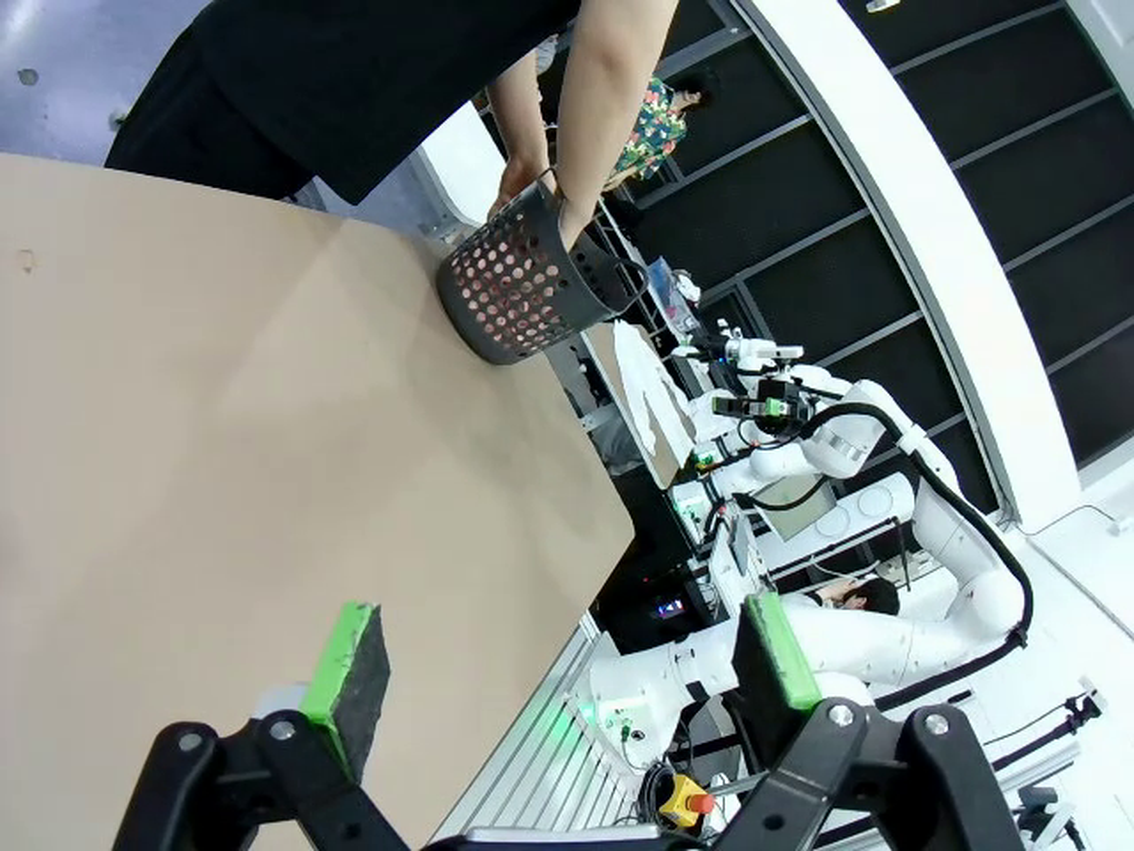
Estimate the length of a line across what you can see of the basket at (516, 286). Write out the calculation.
Physical size ≈ 19.7 cm
Edges: (486, 223), (576, 333)
Size in the image = √((576 − 486)² + (333 − 223)²) = 142 px
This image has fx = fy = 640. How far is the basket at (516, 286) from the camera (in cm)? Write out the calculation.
Depth = focal length × physical size ÷ size in the image = 640 × 19.7 ÷ 142 = 88.8 cm
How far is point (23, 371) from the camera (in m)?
0.29
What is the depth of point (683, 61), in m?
4.21
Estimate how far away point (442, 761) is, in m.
0.47
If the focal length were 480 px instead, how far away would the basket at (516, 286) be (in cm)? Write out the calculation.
Depth = focal length × physical size ÷ size in the image = 480 × 19.7 ÷ 142 = 66.6 cm
